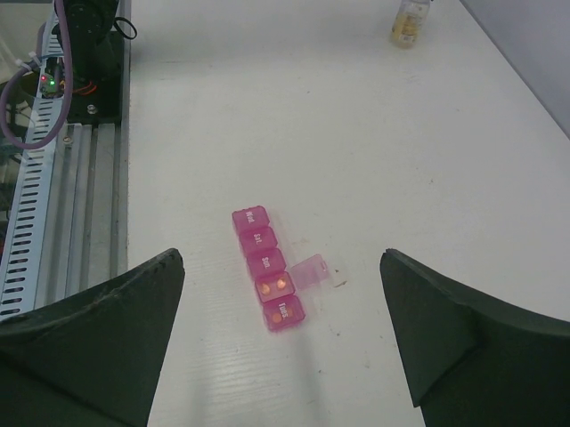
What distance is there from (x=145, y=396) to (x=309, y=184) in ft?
1.23

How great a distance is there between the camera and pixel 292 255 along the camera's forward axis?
40.9 centimetres

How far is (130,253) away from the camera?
384 mm

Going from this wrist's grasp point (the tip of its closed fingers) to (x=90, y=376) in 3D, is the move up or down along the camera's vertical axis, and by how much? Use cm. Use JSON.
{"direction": "down", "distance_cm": 1.9}

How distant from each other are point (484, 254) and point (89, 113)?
1.826ft

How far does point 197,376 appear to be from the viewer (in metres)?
0.33

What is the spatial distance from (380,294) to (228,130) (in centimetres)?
30.1

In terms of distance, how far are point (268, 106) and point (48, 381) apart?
503 mm

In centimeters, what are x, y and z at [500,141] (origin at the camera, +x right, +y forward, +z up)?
(34.7, 55.5, 12.0)

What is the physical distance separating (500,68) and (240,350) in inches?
27.52

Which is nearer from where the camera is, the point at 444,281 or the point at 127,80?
the point at 444,281

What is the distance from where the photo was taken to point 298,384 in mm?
340

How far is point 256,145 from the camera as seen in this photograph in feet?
1.59

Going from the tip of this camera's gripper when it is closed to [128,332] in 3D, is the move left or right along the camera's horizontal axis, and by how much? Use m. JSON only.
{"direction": "left", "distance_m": 0.043}

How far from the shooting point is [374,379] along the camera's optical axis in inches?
13.82

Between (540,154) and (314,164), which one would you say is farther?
(540,154)

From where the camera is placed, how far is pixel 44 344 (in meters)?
0.06

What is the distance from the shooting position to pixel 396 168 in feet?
1.63

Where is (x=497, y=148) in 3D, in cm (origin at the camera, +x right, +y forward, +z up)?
(33.6, 54.7, 10.8)

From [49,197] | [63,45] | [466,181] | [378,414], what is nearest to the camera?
[378,414]

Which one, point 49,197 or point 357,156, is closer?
point 49,197

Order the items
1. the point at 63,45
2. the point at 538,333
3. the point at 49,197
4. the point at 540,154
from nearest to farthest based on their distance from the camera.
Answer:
the point at 538,333 → the point at 49,197 → the point at 63,45 → the point at 540,154

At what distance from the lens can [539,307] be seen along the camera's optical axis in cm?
41.5

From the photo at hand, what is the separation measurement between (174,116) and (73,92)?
14.0cm

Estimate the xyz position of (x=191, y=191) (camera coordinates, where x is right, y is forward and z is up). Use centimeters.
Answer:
(-11.9, 43.4, 3.0)

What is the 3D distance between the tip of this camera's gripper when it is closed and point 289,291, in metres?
0.23

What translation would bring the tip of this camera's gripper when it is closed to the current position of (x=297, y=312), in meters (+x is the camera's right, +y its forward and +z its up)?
(0.012, 0.204, -0.081)
